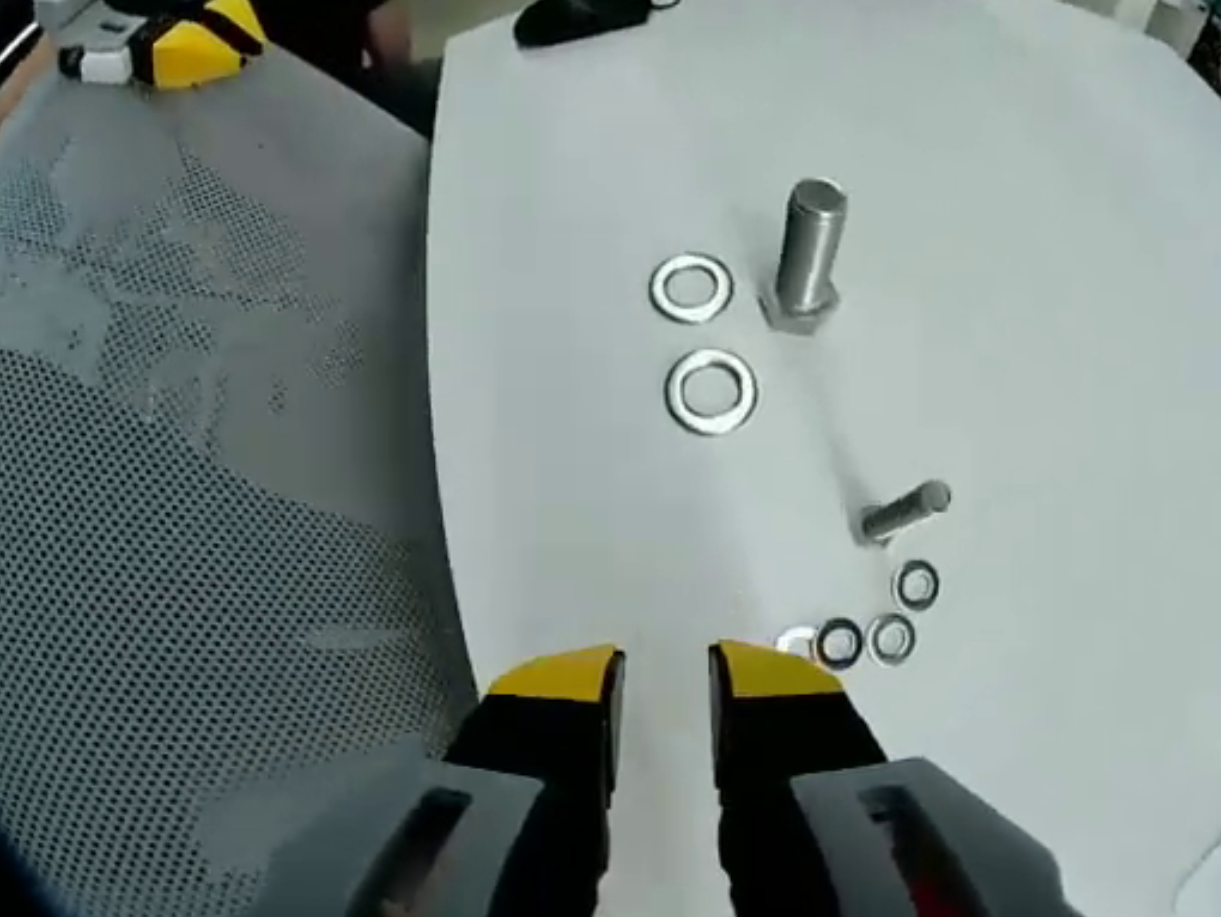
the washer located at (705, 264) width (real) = 36 millimetres
